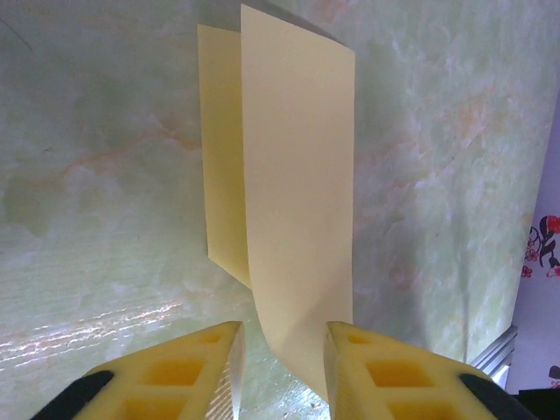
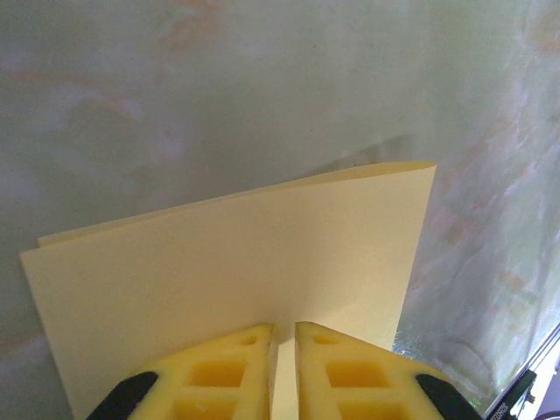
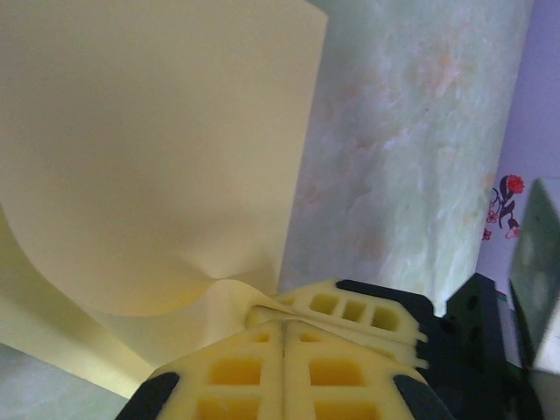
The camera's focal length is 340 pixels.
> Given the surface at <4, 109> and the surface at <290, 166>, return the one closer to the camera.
The surface at <4, 109>
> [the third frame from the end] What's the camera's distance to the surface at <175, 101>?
About 0.137 m
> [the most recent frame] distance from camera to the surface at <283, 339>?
About 0.078 m
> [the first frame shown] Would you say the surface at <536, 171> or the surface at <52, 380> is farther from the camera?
The surface at <536, 171>
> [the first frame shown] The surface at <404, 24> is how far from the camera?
About 0.229 m
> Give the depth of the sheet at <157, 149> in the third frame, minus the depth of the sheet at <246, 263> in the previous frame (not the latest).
0.022 m
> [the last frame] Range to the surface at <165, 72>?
About 0.096 m
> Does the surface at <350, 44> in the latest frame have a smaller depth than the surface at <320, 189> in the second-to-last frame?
Nope
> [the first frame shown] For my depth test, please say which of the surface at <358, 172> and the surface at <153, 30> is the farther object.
The surface at <358, 172>
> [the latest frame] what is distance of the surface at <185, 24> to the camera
About 0.097 m
